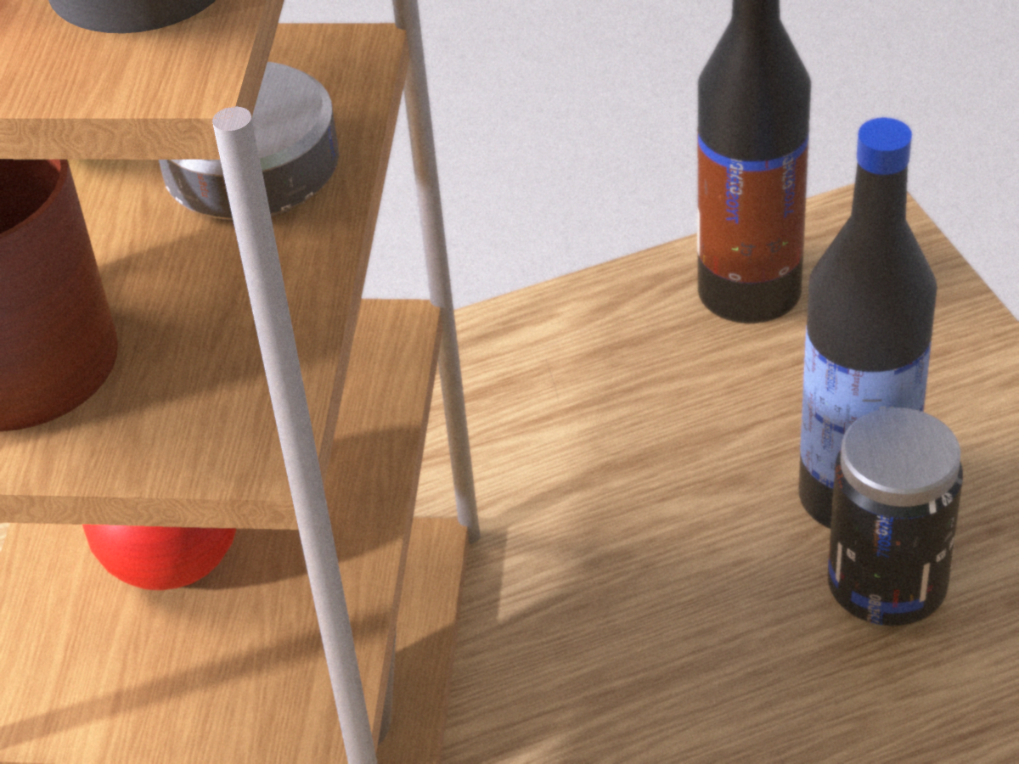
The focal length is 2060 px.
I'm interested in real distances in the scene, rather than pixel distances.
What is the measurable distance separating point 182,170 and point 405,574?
438 mm

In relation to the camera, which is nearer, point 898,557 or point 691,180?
point 898,557

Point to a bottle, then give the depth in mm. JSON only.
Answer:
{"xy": [864, 314], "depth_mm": 1205}

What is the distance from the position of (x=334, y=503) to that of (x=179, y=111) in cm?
42.7

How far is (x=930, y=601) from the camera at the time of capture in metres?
1.271

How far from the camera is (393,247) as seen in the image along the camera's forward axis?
8.583ft

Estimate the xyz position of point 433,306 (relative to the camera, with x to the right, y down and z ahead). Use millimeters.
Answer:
(-44, -44, 1204)

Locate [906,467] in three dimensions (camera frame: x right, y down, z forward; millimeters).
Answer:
(233, 50, 1207)

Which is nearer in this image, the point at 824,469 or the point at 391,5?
the point at 824,469

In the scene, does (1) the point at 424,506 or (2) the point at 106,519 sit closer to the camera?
(2) the point at 106,519

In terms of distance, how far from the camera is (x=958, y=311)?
1.479 m

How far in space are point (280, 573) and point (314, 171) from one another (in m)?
0.226

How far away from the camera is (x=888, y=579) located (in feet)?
4.090

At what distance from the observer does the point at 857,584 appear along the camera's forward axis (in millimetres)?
1263

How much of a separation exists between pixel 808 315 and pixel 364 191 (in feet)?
1.223

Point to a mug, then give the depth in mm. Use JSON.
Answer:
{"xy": [48, 297], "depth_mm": 842}

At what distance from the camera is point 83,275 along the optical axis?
859 millimetres

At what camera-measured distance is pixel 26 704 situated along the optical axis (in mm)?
1020

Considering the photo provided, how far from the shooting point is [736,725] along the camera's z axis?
4.071 feet
